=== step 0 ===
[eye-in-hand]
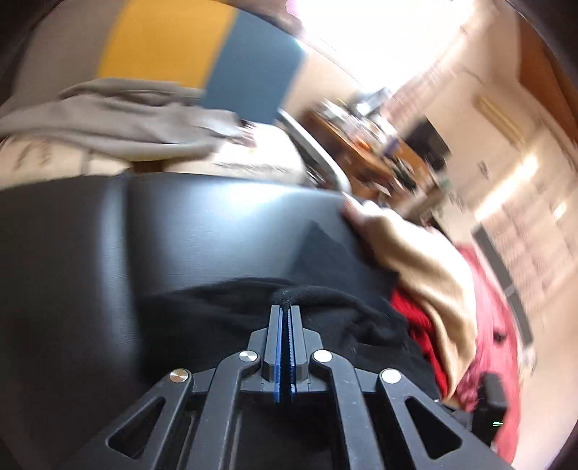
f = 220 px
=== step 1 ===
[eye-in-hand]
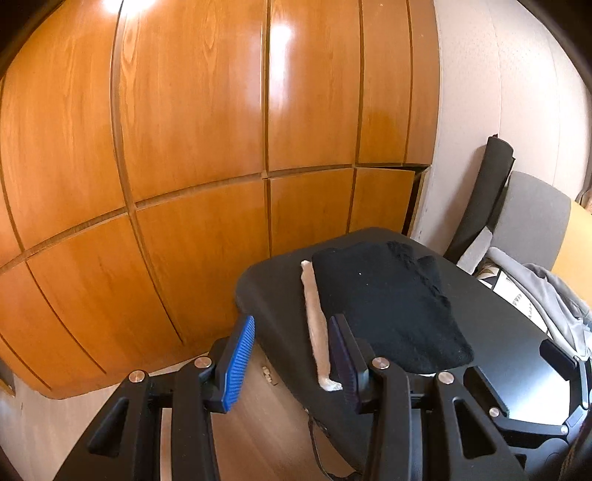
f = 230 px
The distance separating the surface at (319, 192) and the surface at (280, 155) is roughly 9 inches.
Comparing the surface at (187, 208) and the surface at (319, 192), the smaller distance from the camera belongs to the surface at (187, 208).
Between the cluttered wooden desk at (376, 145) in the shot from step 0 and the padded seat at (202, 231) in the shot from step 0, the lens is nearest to the padded seat.
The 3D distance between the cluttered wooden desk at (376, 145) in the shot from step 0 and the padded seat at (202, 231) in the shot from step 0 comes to 57 inches.
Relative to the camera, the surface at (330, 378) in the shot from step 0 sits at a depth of 3 inches.
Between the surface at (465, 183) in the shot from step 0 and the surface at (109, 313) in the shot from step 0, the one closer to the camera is the surface at (109, 313) in the shot from step 0.
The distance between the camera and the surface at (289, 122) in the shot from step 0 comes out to 33 inches.
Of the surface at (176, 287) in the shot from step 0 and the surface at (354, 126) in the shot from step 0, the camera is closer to the surface at (176, 287) in the shot from step 0.
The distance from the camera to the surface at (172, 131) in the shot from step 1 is 18 inches.
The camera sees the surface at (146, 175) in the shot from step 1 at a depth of 19 inches.
